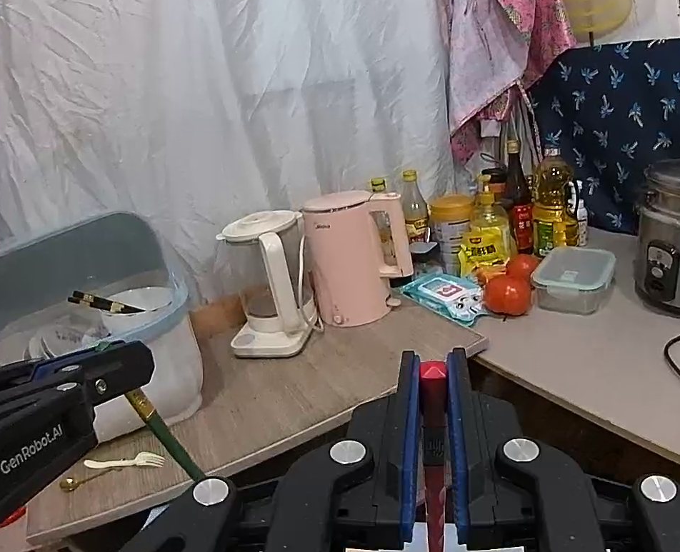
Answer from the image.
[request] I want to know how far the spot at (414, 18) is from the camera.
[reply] around 91.6 cm
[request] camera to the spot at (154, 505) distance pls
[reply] around 50.3 cm
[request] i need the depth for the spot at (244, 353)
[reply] around 78.8 cm
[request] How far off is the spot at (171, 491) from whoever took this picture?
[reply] around 50.9 cm
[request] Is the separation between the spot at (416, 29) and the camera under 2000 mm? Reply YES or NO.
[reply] YES
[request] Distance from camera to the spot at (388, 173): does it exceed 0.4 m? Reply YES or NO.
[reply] YES
